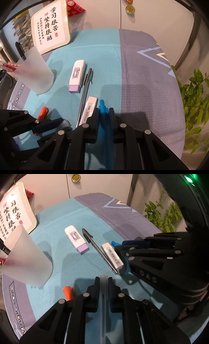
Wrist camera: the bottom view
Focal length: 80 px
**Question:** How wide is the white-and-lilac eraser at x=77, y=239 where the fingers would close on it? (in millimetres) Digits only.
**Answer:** 24

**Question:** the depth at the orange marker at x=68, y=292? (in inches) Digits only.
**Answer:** 4.1

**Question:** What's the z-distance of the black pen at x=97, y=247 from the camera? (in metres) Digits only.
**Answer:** 0.149

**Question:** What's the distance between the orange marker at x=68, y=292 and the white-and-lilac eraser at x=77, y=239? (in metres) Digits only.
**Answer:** 0.096

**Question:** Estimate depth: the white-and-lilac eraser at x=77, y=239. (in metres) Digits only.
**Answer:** 0.144

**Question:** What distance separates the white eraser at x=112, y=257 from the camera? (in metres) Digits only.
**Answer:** 0.136

